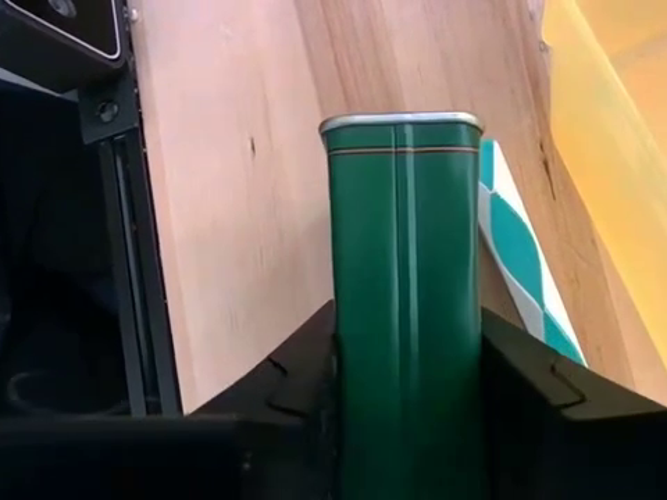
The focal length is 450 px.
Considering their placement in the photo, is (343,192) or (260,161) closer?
(343,192)

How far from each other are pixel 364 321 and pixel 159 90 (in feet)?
0.452

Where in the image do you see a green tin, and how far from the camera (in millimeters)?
(406, 278), 78 millimeters

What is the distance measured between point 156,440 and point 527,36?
0.473 feet

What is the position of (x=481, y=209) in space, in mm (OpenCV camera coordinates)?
(41, -11, 123)

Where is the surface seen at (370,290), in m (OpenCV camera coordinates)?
(0.007, 0.007, 0.080)

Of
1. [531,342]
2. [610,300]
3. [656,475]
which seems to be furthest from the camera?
[610,300]

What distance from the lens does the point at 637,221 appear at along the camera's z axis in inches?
4.66

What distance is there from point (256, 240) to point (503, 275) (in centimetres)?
8.1

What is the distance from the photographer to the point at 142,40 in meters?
0.178

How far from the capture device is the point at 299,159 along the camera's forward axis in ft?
0.501

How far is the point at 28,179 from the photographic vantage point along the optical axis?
456 millimetres

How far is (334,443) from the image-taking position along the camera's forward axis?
3.18 inches

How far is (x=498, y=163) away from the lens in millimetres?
122

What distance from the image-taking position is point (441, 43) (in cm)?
14.0

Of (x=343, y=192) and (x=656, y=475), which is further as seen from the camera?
(x=343, y=192)

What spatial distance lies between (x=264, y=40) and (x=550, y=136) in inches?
4.03

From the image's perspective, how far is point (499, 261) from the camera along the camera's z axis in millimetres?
121
